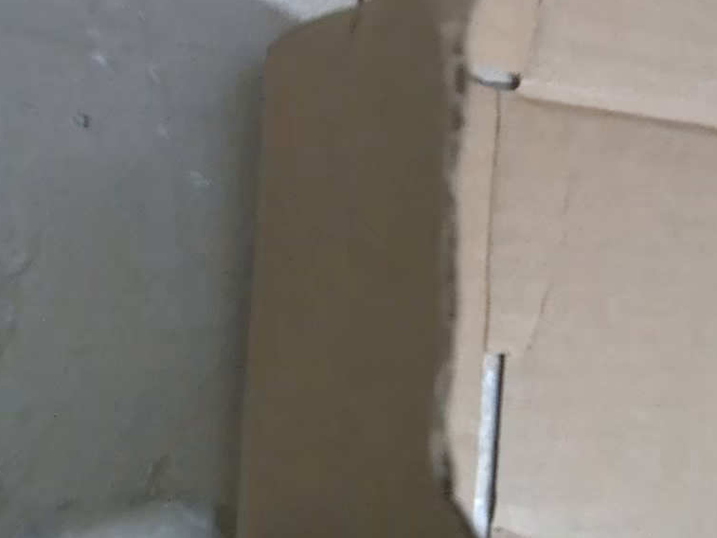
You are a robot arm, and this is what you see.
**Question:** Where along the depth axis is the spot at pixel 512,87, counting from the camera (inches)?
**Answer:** Its depth is about 5.0 in.

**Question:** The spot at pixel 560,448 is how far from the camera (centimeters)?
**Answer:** The depth is 13.6 cm.

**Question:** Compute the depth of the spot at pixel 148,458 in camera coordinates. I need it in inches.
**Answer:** Depth: 4.4 in.

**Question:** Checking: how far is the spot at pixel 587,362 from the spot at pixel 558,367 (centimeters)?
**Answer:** My estimate is 0.8 cm.

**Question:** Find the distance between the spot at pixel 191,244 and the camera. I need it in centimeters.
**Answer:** Its depth is about 11.0 cm.

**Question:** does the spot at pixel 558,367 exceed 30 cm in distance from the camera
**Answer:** nope

